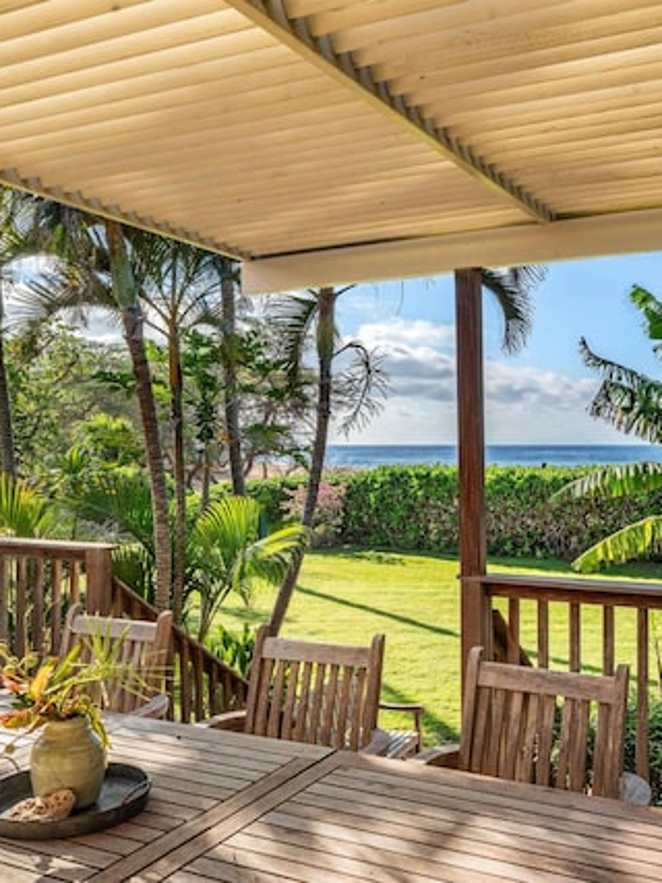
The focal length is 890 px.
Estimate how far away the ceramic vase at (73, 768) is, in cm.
196.3
